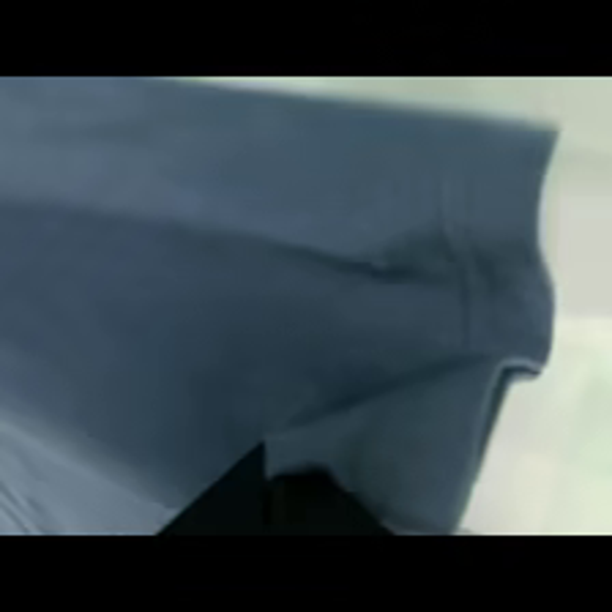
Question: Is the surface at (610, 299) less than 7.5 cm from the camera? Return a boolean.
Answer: False

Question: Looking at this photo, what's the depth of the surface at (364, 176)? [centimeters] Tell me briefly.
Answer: The surface at (364, 176) is at a depth of 18 cm.

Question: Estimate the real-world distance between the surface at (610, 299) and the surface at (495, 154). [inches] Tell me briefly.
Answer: The Euclidean distance from the surface at (610, 299) to the surface at (495, 154) measures 2 in.

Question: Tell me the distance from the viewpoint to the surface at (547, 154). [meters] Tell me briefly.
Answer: The range from the camera to the surface at (547, 154) is 0.15 m.

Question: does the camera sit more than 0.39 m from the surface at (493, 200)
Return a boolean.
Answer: False

